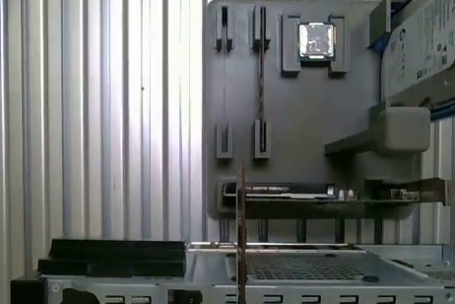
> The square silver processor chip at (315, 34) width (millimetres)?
I'd say 33 millimetres.
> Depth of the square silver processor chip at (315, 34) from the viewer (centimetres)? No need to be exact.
Somewhere near 37 centimetres.
